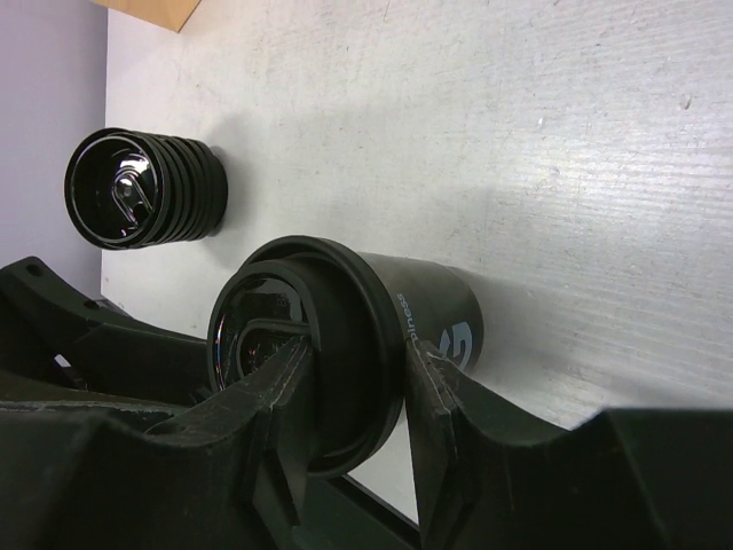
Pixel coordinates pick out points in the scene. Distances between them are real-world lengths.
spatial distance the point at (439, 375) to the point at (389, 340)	0.033 m
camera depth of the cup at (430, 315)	0.167 m
